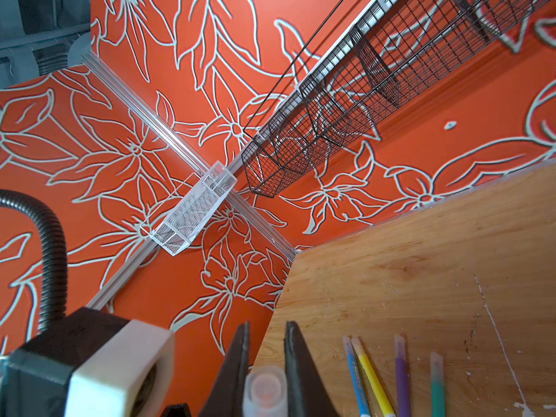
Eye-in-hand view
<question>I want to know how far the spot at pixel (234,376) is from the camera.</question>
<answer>Maybe 2.6 in.</answer>
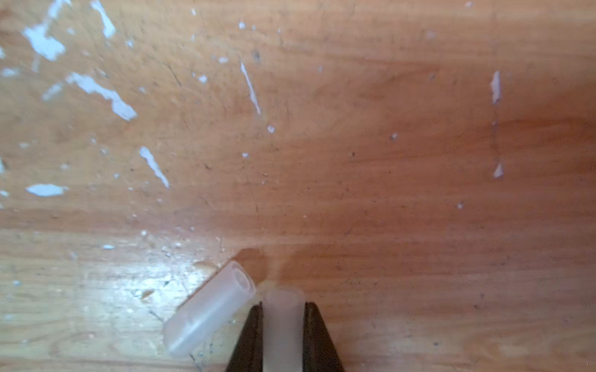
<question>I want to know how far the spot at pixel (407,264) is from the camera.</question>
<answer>Maybe 4.5 in.</answer>
